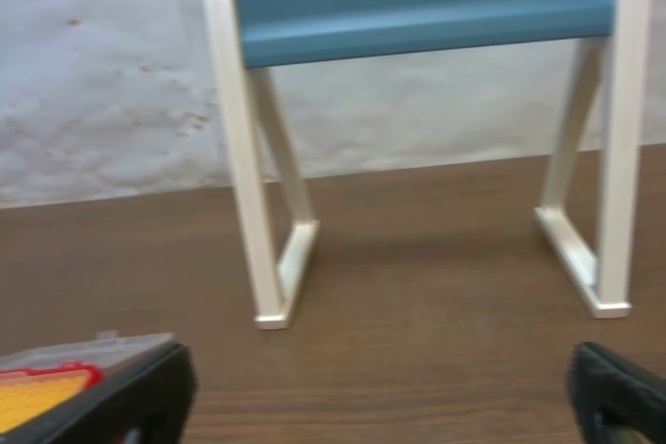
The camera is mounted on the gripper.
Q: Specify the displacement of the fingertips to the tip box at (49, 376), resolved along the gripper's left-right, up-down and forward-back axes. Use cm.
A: It needs 21.2 cm left, 13.2 cm down and 10.1 cm forward.
